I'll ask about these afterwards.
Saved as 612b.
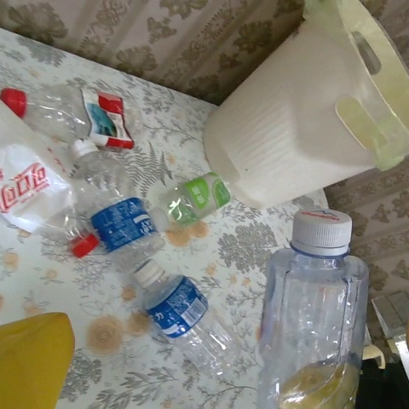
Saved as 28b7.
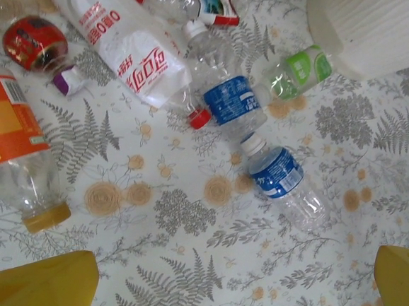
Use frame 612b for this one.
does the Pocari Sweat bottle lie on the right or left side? Left
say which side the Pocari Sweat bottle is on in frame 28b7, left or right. Right
